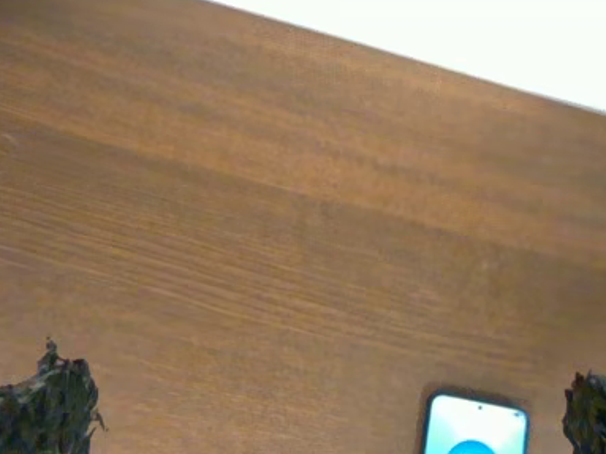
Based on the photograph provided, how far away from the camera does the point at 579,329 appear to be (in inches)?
15.76

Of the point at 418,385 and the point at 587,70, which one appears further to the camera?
the point at 587,70

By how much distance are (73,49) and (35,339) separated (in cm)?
22.8

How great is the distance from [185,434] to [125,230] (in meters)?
0.152

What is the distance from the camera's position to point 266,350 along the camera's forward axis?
14.88 inches

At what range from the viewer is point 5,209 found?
0.389 m

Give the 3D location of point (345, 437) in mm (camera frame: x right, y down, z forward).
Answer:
(31, 150, 367)

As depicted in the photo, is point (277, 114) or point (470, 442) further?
point (277, 114)

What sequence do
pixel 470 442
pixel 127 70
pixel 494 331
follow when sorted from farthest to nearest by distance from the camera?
pixel 127 70, pixel 494 331, pixel 470 442

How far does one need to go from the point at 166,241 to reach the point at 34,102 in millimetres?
153

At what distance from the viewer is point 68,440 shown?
0.092 metres

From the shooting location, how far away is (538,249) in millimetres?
415

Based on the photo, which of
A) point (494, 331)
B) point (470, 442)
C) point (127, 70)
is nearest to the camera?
point (470, 442)

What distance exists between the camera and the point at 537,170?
0.434 meters

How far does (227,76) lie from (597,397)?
1.297ft

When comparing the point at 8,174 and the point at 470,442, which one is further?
the point at 8,174

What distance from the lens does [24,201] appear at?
15.41 inches

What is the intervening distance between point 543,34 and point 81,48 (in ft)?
1.209

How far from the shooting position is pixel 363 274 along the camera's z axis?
15.67 inches

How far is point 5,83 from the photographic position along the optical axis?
1.359 feet

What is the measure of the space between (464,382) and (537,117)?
24.3cm

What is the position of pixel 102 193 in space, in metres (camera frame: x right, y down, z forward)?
(-0.150, -0.025, 0.398)

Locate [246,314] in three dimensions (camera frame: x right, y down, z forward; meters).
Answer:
(-0.041, 0.064, 0.384)
